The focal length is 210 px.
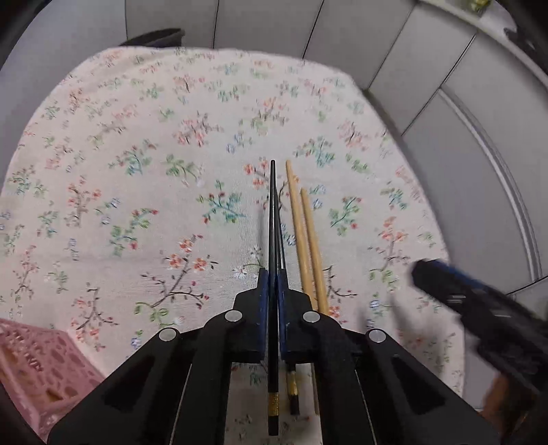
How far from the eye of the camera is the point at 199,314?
0.453 feet

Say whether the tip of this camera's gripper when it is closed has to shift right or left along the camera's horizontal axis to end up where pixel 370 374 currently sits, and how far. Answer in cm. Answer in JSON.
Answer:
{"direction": "right", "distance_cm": 3.3}

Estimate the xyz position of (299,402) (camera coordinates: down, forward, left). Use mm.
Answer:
(138, 119, -19)

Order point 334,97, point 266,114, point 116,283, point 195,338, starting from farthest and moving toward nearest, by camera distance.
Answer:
1. point 334,97
2. point 266,114
3. point 116,283
4. point 195,338

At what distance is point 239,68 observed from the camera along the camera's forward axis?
27.7cm

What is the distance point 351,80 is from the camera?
35.8cm

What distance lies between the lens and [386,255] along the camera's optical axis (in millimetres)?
191

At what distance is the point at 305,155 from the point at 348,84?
0.860 feet

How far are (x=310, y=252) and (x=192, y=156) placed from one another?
0.14 meters

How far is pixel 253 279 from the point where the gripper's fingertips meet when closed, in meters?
0.03

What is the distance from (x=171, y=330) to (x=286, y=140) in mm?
216

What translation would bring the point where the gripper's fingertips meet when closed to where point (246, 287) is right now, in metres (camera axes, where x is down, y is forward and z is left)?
(0.013, 0.024, 0.020)

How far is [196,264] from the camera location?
0.15 metres

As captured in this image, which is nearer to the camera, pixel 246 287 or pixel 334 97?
pixel 246 287

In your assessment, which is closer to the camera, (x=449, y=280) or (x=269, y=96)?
(x=449, y=280)

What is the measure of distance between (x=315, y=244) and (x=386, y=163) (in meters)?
0.17

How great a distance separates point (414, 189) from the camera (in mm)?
246

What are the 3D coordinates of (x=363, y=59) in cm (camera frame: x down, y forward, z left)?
(-79.9, 71.8, -43.1)

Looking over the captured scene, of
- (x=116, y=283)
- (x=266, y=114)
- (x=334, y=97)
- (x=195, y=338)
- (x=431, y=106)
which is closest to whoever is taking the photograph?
(x=195, y=338)

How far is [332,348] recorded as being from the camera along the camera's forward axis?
0.06 m

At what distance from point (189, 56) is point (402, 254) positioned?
46.0 centimetres

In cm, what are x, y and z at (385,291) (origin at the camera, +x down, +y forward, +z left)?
(6.4, 17.4, -10.6)

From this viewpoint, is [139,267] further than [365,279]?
No

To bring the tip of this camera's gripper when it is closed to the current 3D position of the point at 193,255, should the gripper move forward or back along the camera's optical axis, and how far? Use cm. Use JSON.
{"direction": "forward", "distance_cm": 2.5}

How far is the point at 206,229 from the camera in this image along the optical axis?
0.546ft

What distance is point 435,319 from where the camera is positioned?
16.7 cm

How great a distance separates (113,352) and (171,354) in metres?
0.12
